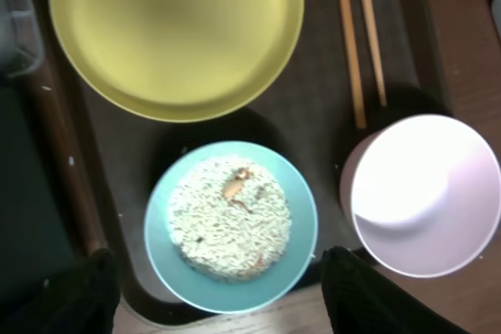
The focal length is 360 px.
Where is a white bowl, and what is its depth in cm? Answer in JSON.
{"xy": [421, 186], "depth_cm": 30.1}
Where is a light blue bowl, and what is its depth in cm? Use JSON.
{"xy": [222, 298], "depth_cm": 26.1}
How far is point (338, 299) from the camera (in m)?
0.083
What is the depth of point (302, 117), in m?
0.293
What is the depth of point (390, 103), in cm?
30.0
